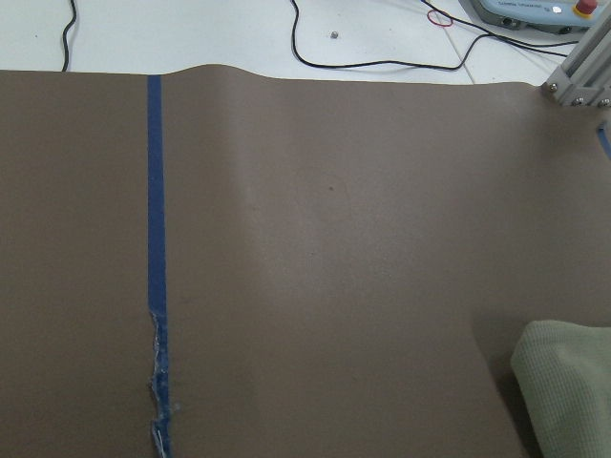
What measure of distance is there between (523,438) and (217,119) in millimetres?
290

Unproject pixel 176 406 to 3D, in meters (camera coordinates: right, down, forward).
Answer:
(-0.066, 0.089, 0.225)

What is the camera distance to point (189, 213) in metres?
0.287

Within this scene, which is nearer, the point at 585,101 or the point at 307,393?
the point at 307,393

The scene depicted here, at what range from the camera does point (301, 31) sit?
0.594 metres

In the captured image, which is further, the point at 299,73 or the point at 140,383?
the point at 299,73

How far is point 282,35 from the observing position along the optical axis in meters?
0.581

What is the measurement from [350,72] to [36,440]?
505 mm

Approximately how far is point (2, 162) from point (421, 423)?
11.78 inches

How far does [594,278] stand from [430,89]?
20.8 centimetres

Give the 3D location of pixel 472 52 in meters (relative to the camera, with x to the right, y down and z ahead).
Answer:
(0.242, -0.260, 0.645)

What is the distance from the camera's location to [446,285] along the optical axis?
29.5 cm

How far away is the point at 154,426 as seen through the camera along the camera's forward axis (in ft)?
0.719

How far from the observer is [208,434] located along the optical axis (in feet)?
0.727

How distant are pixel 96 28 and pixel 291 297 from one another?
443 millimetres

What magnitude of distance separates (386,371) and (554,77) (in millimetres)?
339

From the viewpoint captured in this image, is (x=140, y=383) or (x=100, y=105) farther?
(x=100, y=105)

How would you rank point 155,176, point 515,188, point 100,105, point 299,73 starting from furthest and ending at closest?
1. point 299,73
2. point 515,188
3. point 100,105
4. point 155,176

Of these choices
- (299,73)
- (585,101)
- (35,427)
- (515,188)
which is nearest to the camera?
(35,427)

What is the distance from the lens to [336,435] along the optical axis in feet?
0.763

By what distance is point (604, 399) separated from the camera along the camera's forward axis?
0.890 feet

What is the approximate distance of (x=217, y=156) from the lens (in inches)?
12.49

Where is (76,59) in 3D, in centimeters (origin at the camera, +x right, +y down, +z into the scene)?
(-25.2, -18.9, 48.7)
